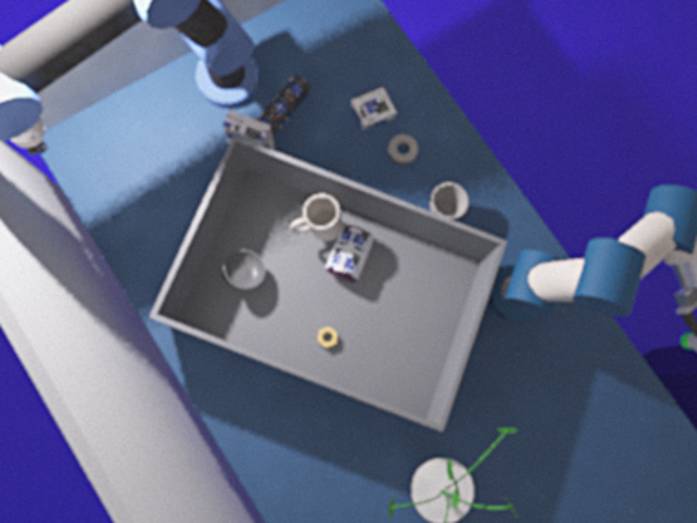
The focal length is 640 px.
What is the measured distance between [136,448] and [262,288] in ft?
1.598

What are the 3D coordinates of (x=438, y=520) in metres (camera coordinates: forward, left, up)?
(1.246, -0.174, -0.501)

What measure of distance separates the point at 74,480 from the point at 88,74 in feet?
4.746

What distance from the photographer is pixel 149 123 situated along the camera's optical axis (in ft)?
4.900

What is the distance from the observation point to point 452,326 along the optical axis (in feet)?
4.688

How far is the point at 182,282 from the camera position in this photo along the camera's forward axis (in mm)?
1331

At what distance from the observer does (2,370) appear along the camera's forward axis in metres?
2.261

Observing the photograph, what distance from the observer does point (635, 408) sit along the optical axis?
4.639ft

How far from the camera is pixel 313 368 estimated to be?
55.00 inches

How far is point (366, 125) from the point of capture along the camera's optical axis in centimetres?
149.0

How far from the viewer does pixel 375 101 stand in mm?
1502

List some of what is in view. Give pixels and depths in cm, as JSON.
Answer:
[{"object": "can", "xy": [350, 253], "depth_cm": 137.6}, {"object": "box", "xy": [284, 103], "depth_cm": 148.2}]

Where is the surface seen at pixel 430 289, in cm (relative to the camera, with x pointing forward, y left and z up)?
(144.3, -18.6, -6.4)

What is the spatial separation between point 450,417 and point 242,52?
0.894 metres

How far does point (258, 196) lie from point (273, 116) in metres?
0.189
